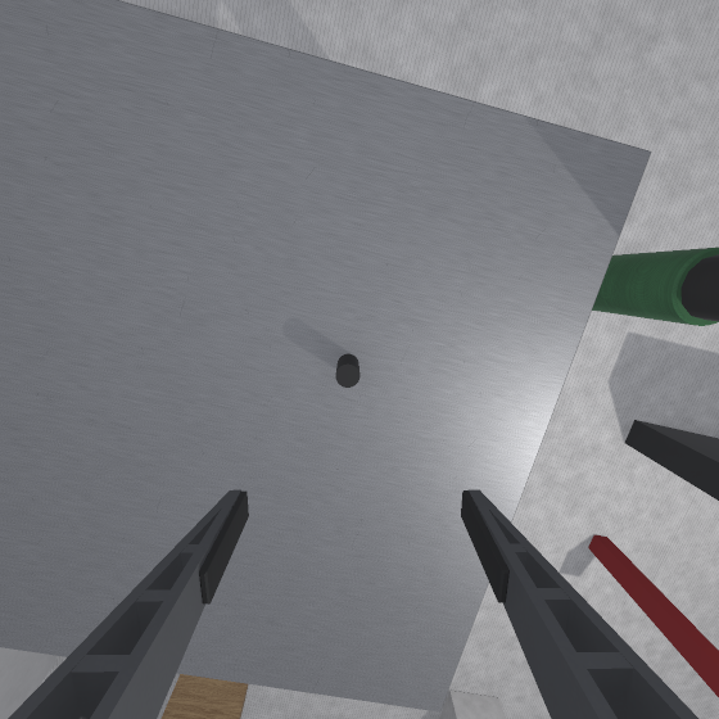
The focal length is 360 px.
Q1. Please report the distance between the lens and the cylinder at x=347, y=371.
A. 15.4 inches
B. 26.9 inches
A1. A. 15.4 inches

Q2. whether the spot at x=281, y=518 is farther from the viewer than the spot at x=690, y=235
A. Yes
B. No
A2. B. No

Q3. What's the distance from my viewpoint to the spot at x=127, y=383?
A. 36.2 inches
B. 17.4 inches
A3. B. 17.4 inches

Q4. How far away from the viewer does the spot at x=82, y=170 sit?
A. 30.2 inches
B. 60.2 inches
C. 15.2 inches
D. 7.6 inches
A4. C. 15.2 inches

Q5. Estimate the camera's range to the spot at x=319, y=315.
A. 16.9 inches
B. 10.8 inches
A5. A. 16.9 inches

Q6. How far does the spot at x=118, y=189 lie from the point of view of this shot?
A. 15.4 inches
B. 22.7 inches
A6. A. 15.4 inches

